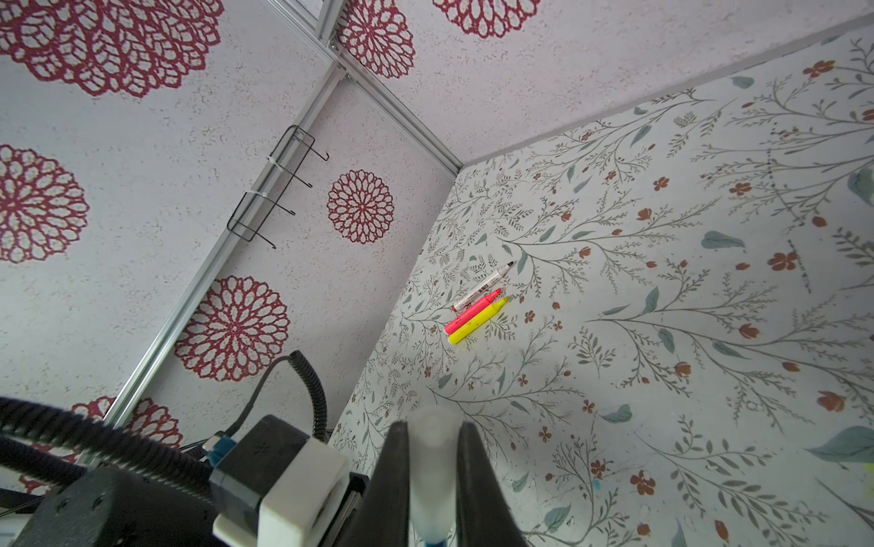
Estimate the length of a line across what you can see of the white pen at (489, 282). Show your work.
Actual size ~ 12.5 cm
Edge pixels: (455, 311), (513, 264)
Apparent size = sqrt((513 - 455)**2 + (311 - 264)**2) = 75 px
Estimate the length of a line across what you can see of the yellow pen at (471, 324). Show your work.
Actual size ~ 11.6 cm
Edge pixels: (450, 341), (508, 298)
Apparent size = sqrt((508 - 450)**2 + (341 - 298)**2) = 72 px
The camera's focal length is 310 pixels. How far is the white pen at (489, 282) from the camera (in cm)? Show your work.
Distance = focal length * actual size / apparent size = 310 * 12.5 / 75 = 51.7 cm
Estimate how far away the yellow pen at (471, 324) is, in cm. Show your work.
Distance = focal length * actual size / apparent size = 310 * 11.6 / 72 = 49.9 cm
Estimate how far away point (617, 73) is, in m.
0.462
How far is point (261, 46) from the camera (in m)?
0.635
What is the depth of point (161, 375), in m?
0.584
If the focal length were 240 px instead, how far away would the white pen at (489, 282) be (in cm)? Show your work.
Distance = focal length * actual size / apparent size = 240 * 12.5 / 75 = 40.0 cm
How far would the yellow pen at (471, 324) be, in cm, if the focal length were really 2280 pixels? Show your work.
Distance = focal length * actual size / apparent size = 2280 * 11.6 / 72 = 367.3 cm
